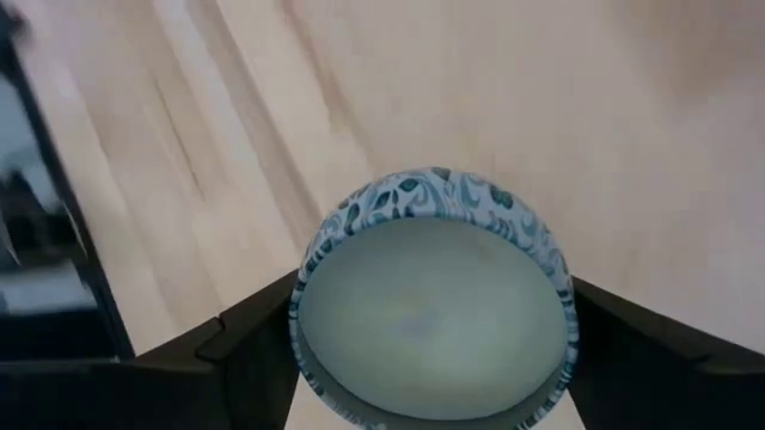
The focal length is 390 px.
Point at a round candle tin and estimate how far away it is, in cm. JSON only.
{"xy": [433, 317], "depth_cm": 9.5}
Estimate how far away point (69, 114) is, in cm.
29.6
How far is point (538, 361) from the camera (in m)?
0.088
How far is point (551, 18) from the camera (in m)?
0.188
